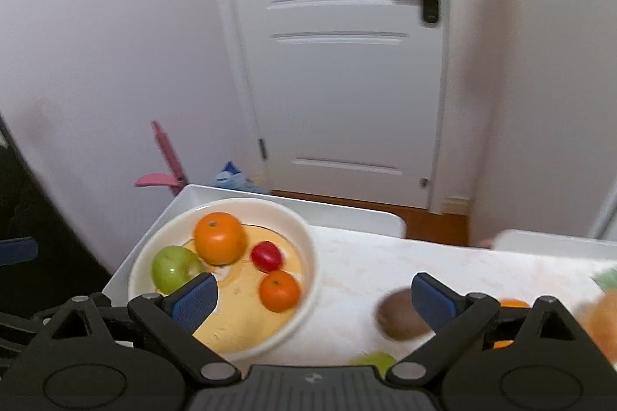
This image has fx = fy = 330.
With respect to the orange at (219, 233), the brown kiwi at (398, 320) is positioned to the right in the frame.
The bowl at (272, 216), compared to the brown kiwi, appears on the left side in the image.
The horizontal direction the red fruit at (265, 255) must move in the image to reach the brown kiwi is right.
